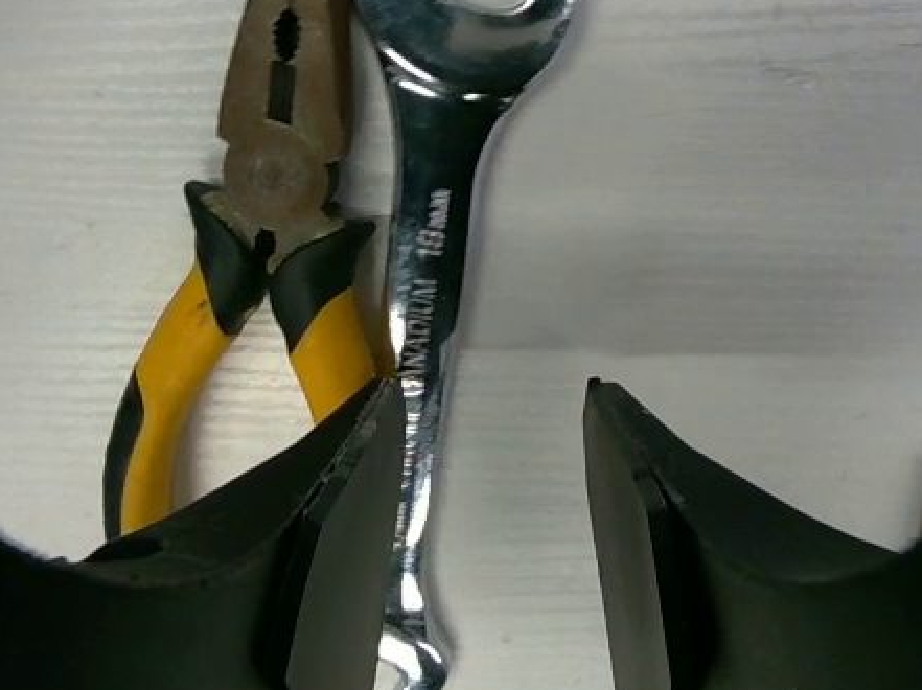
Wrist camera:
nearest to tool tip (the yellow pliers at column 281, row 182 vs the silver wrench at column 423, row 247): the silver wrench
